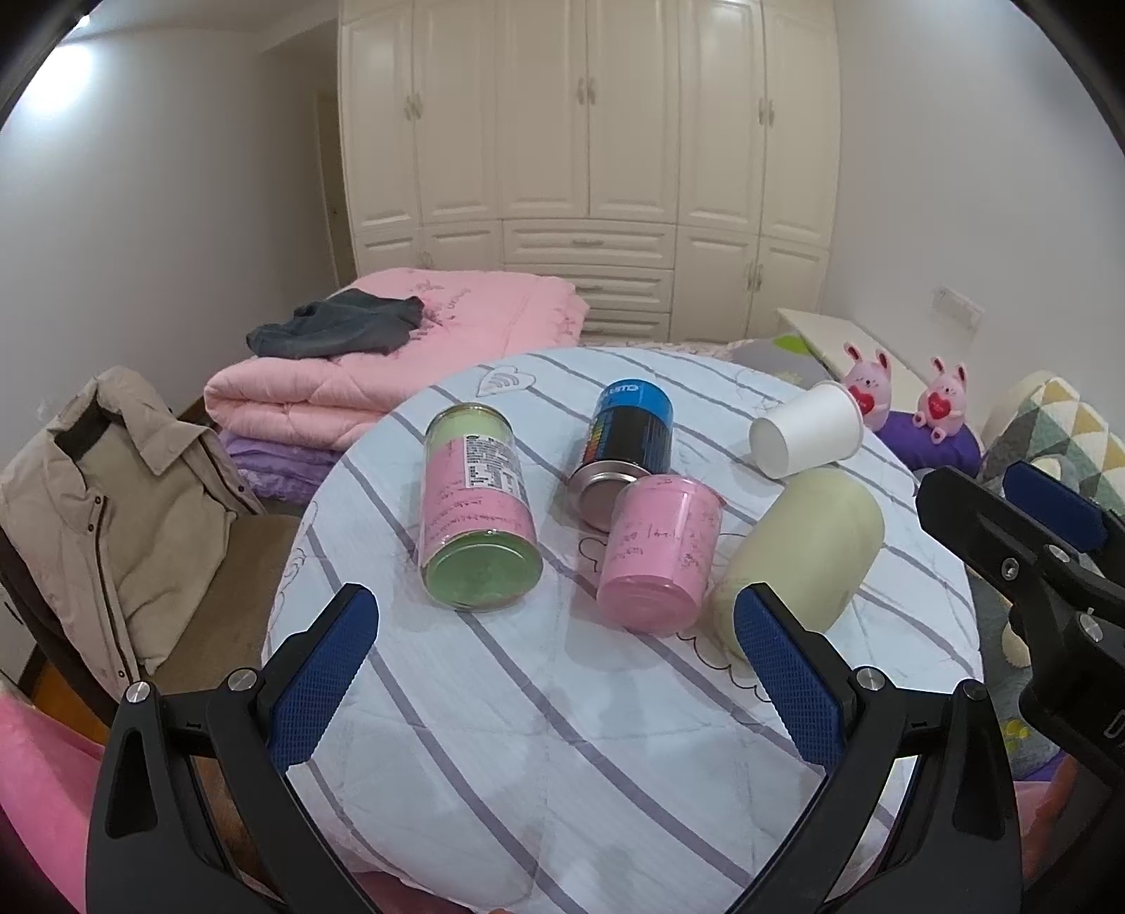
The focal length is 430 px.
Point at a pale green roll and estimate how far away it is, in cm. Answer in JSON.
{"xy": [814, 547], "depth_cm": 18.2}
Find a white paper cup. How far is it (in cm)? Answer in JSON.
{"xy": [814, 429], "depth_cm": 29.2}
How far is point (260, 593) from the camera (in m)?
0.557
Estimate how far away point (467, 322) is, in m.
1.067
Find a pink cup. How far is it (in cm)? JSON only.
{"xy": [666, 519], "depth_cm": 21.0}
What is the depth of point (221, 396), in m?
0.879
